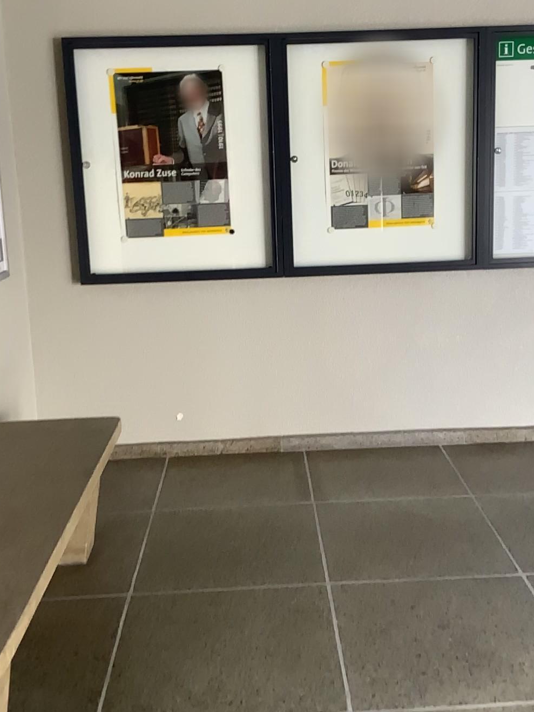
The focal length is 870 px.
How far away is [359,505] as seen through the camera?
3638 millimetres

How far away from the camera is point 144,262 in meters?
4.13

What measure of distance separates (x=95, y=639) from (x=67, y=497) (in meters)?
0.46

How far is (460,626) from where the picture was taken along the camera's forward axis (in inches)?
107

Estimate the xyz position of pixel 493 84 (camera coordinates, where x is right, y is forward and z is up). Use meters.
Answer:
(1.06, 3.96, 1.27)

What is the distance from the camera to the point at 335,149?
4.02 meters

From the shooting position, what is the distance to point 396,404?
4.34 metres

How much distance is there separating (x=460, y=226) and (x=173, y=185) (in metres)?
1.39

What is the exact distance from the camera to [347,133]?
13.1 feet

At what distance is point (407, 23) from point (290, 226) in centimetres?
108

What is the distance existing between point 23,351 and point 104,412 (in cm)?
50

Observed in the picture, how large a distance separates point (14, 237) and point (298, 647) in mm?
2254

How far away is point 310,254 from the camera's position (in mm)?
4137

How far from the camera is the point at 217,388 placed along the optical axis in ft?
14.1

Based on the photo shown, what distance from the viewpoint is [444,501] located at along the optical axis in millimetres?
3637

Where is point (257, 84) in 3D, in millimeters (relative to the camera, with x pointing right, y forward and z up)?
(-42, 3947, 1258)

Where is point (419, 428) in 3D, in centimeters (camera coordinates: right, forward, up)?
(77, 436, -36)

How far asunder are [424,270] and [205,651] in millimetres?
2212
